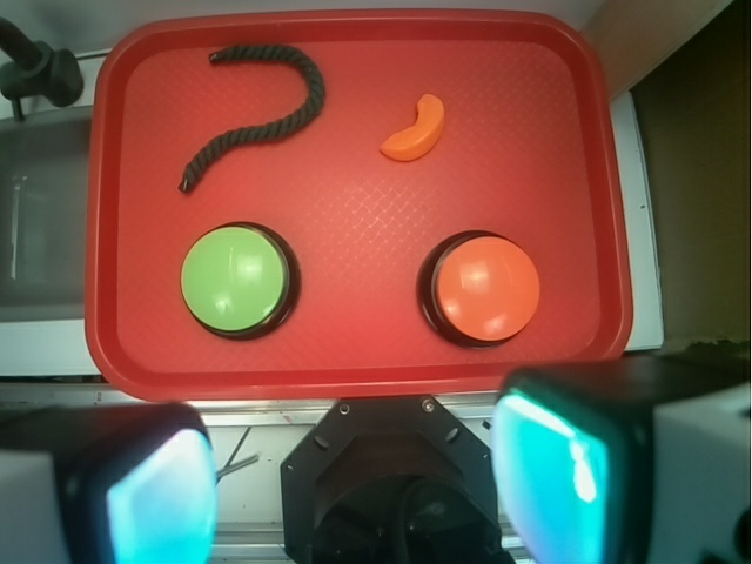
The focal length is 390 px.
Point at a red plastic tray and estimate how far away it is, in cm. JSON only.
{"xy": [351, 360], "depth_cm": 30.5}
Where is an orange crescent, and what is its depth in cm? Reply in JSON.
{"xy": [416, 131], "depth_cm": 30.7}
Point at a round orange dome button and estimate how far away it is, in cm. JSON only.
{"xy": [484, 287], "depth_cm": 27.1}
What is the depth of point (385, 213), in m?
0.312
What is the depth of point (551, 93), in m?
0.320
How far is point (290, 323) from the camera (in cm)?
30.7
